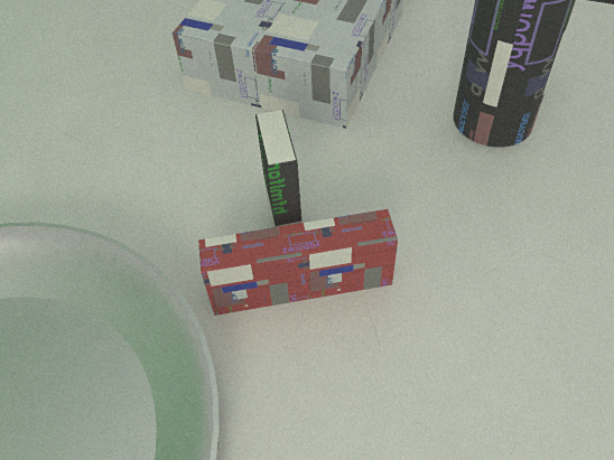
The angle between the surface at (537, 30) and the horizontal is 90°.
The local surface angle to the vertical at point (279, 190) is 0°.
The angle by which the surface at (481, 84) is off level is 90°.
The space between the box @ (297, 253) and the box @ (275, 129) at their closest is 0.8 centimetres.
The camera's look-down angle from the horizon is 54°.
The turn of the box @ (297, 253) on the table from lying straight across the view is 10°.
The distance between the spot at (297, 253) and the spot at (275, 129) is 6.4 centimetres.
